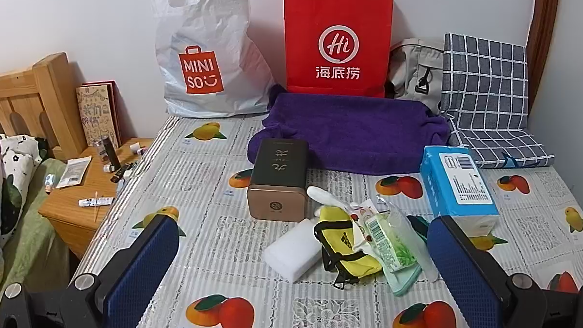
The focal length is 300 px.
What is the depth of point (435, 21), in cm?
69.0
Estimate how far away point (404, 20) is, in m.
0.69
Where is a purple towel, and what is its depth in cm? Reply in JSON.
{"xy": [361, 135], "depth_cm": 60.2}
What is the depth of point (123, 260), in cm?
7.4
